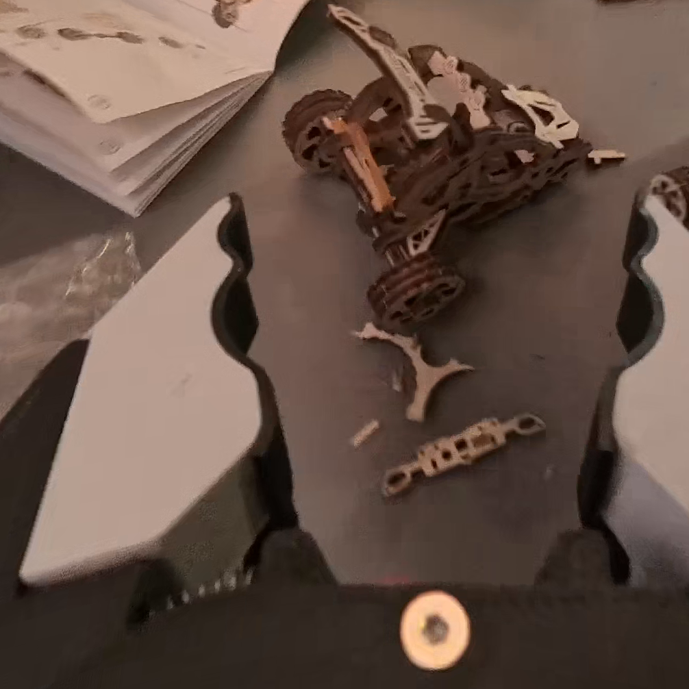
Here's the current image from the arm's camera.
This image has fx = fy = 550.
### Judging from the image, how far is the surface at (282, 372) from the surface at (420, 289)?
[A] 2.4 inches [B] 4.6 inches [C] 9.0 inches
A

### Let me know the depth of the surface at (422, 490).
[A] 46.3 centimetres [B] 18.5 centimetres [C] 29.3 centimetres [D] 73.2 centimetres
B

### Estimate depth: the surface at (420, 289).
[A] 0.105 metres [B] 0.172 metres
B

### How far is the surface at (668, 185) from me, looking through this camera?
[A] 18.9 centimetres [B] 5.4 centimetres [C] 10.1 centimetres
A

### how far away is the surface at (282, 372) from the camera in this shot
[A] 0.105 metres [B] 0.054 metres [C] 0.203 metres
C

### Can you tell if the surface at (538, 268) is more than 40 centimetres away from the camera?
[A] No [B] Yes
A

